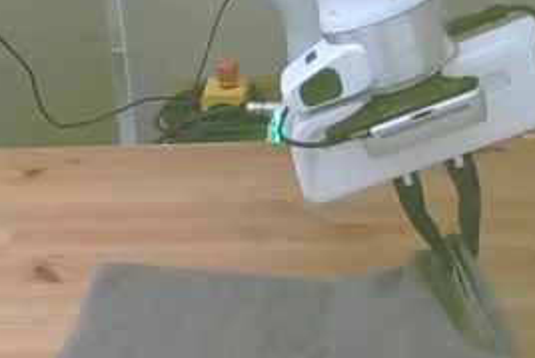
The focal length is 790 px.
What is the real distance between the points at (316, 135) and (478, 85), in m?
0.12
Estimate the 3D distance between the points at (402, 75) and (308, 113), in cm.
7.1
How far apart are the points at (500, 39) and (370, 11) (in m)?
0.10
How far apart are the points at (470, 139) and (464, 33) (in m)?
0.08
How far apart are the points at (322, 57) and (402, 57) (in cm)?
6.5
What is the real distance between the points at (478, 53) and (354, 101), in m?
0.09
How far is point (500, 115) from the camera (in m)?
0.58
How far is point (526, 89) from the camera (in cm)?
57.4
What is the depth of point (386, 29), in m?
0.54
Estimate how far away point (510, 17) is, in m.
0.57
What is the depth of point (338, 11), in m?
0.55
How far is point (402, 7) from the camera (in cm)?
53.1
